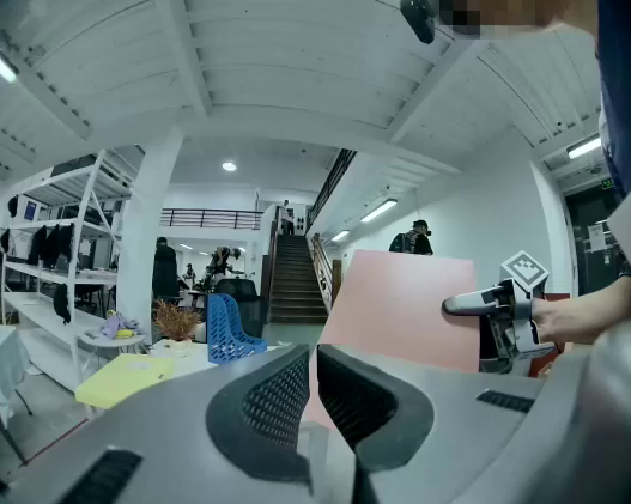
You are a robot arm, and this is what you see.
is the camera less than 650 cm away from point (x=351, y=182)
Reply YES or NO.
YES.
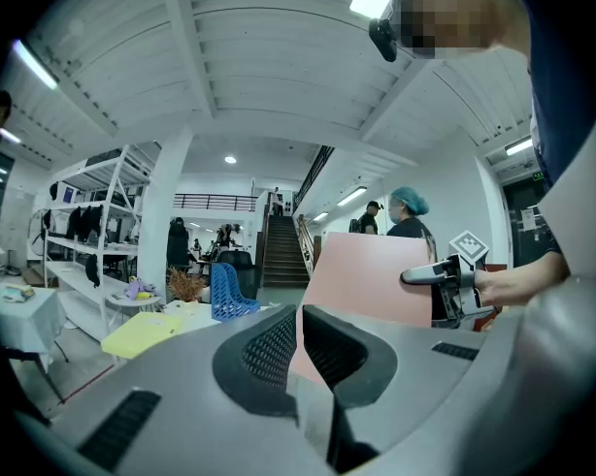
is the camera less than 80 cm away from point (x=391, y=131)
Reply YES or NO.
NO.
